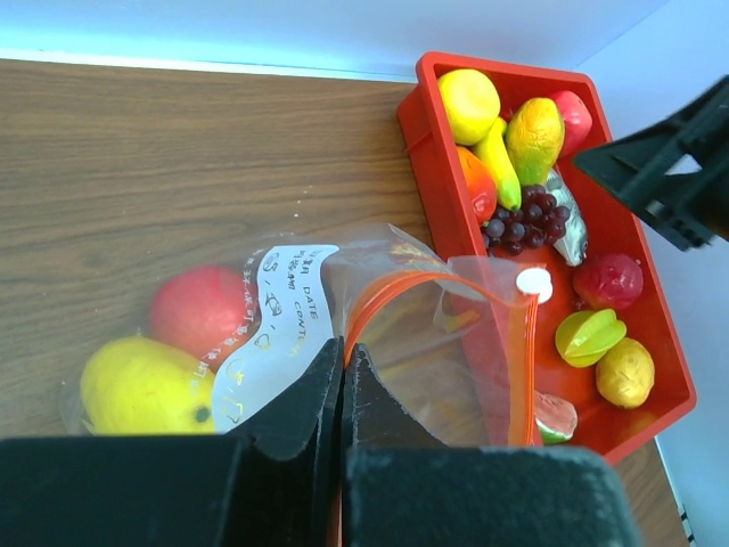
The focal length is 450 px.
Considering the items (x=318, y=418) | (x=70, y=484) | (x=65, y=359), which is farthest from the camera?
(x=65, y=359)

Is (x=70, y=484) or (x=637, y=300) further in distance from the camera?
(x=637, y=300)

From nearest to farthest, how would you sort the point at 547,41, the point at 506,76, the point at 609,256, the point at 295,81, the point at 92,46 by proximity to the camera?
the point at 92,46, the point at 295,81, the point at 506,76, the point at 609,256, the point at 547,41

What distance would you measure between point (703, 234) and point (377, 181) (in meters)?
0.285

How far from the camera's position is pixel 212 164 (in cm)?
37.9

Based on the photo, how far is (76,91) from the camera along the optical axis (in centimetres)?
33.8

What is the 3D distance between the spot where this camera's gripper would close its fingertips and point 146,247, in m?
0.256

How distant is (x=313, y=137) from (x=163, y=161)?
143 millimetres

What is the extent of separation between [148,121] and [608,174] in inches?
14.67

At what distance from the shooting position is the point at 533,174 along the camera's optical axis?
513mm

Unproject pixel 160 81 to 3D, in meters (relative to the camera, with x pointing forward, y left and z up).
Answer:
(0.372, 0.180, 0.166)

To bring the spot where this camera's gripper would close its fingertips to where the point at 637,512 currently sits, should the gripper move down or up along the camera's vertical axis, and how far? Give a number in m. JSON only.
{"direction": "down", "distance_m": 0.270}

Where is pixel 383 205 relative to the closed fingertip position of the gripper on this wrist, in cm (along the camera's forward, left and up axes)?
(31.1, -2.0, 9.8)

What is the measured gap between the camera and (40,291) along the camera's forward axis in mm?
299

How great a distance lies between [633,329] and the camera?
55.7cm

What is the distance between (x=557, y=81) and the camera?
53.6 centimetres

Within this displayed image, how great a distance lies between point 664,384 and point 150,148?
612mm

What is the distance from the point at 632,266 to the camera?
51.9 centimetres

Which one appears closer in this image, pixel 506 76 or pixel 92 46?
pixel 92 46

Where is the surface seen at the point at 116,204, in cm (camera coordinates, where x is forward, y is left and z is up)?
(33.5, 19.4, 5.5)

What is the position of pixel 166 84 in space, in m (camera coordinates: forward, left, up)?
(0.374, 0.175, 0.164)

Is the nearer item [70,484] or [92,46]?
[70,484]

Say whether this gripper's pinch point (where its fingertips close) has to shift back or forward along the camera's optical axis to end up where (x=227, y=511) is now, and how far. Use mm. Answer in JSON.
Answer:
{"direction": "back", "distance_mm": 114}

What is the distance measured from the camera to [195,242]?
0.357 meters

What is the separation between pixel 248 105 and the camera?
40.8 centimetres

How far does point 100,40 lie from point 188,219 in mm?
156

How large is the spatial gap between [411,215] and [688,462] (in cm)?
55.0
